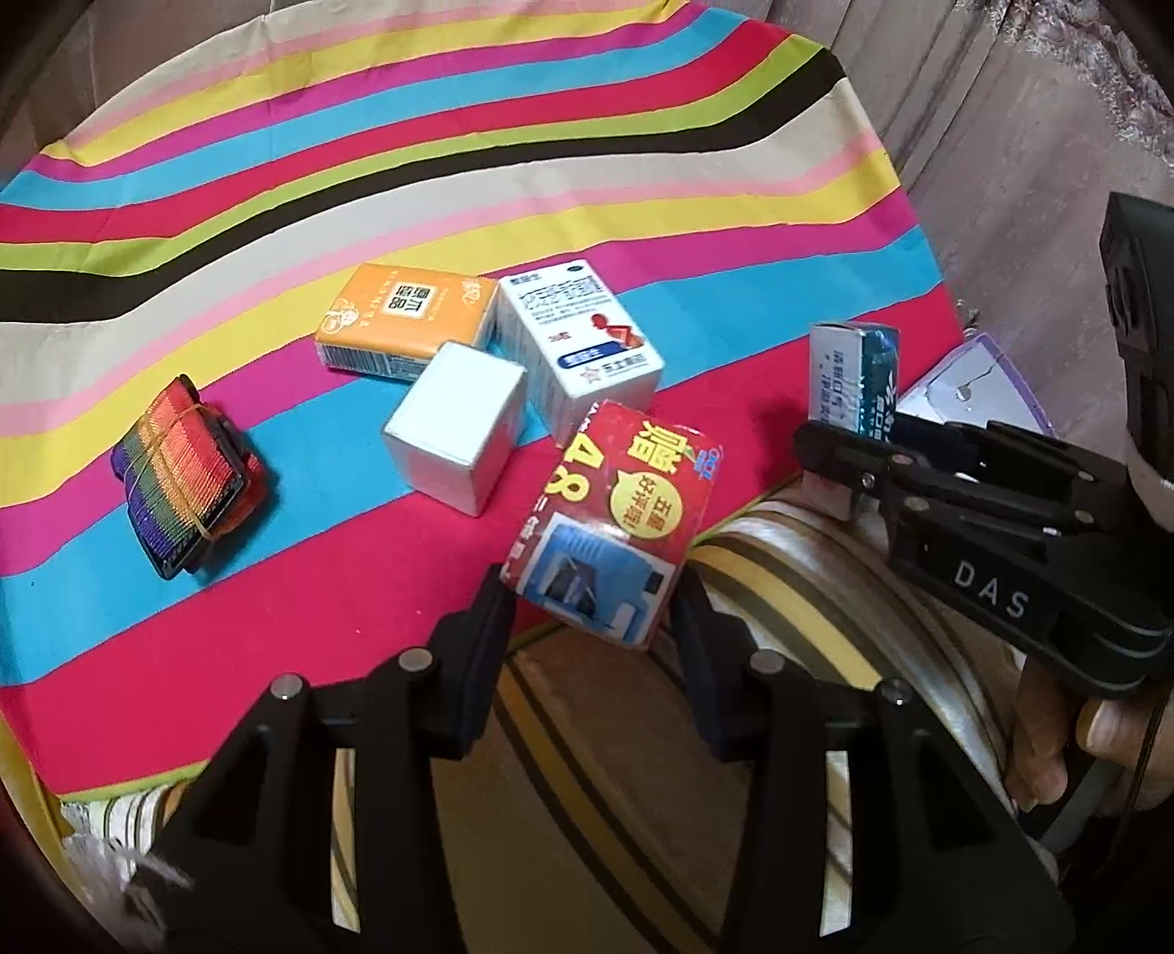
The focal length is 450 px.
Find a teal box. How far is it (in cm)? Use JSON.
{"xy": [850, 373], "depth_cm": 13.2}
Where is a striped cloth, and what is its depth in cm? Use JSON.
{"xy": [512, 184], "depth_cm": 27.8}
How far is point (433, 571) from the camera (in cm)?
15.5
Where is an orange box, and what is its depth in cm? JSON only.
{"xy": [403, 320], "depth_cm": 17.0}
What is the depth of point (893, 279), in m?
0.323
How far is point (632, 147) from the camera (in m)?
0.342
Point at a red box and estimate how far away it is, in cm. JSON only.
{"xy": [617, 517], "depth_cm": 10.9}
